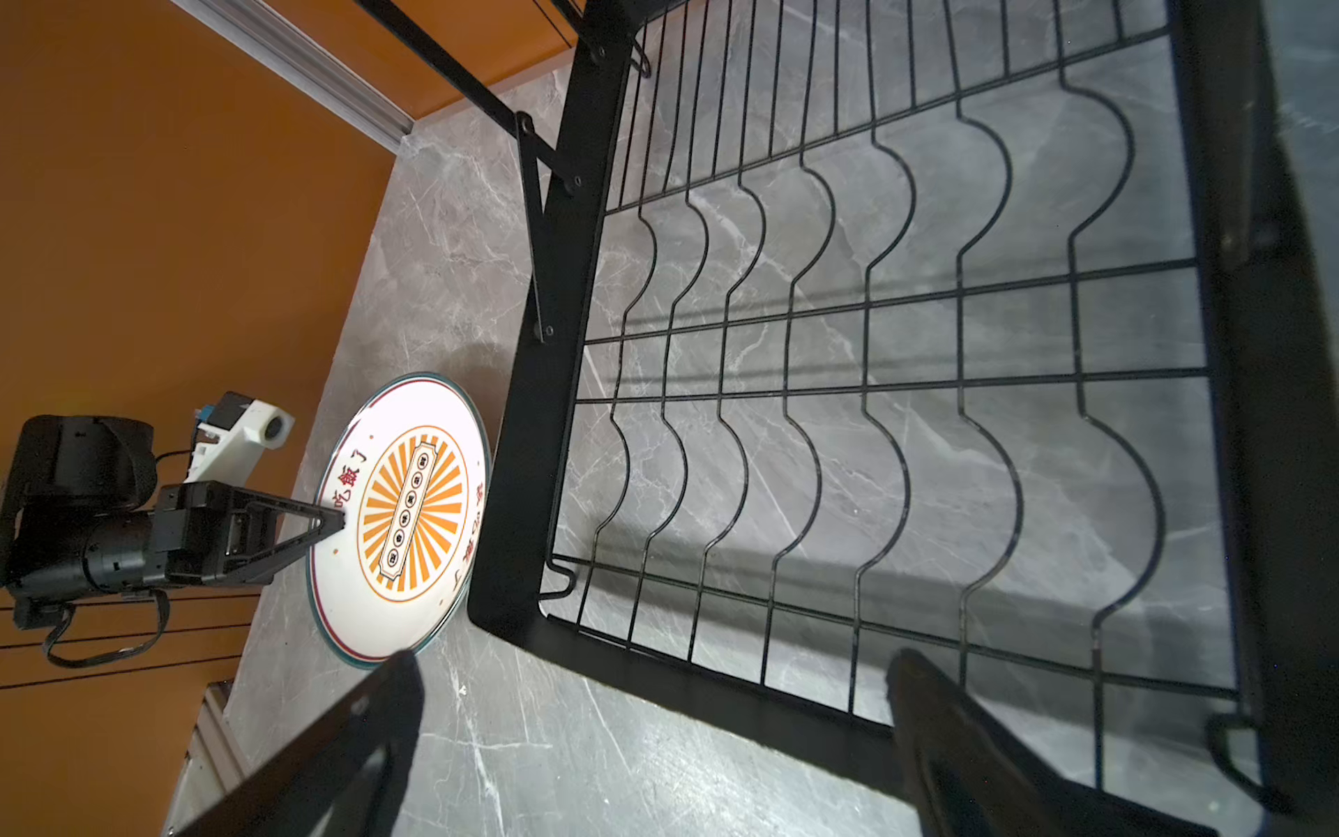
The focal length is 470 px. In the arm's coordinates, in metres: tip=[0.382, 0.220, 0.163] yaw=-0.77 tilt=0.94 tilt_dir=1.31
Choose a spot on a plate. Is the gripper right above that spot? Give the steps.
Plate: at (406, 472)
Going straight down, the gripper lands at: (826, 627)
Offset right in the picture ≈ -0.320 m
Offset up in the picture ≈ 0.091 m
Picture right, in the arm's axes = (cos(yaw), sin(yaw)) = (cos(-0.77), sin(-0.77)) = (0.718, -0.696)
Picture up, in the arm's axes = (-sin(yaw), cos(yaw)) = (0.696, 0.718)
Move = offset right × picture right + offset up × picture up = -0.320 × (0.718, -0.696) + 0.091 × (0.696, 0.718) = (-0.166, 0.288) m
Goal = tip + move = (0.382, 0.220) + (-0.166, 0.288) = (0.216, 0.508) m
Distance to move = √((-0.166)² + 0.288²) = 0.332 m
Lined up (within 0.02 m)? 0.332 ≥ 0.02, so no
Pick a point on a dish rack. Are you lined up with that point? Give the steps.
Dish rack: at (690, 111)
Going straight down, the gripper lands at: (826, 627)
Offset right in the picture ≈ -0.063 m
Offset up in the picture ≈ 0.305 m
Picture right, in the arm's axes = (cos(yaw), sin(yaw)) = (cos(-0.77), sin(-0.77)) = (0.718, -0.696)
Picture up, in the arm's axes = (-sin(yaw), cos(yaw)) = (0.696, 0.718)
Move = offset right × picture right + offset up × picture up = -0.063 × (0.718, -0.696) + 0.305 × (0.696, 0.718) = (0.167, 0.263) m
Goal = tip + move = (0.382, 0.220) + (0.167, 0.263) = (0.549, 0.483) m
Distance to move = √(0.167² + 0.263²) = 0.312 m
Lined up (within 0.02 m)? 0.312 ≥ 0.02, so no
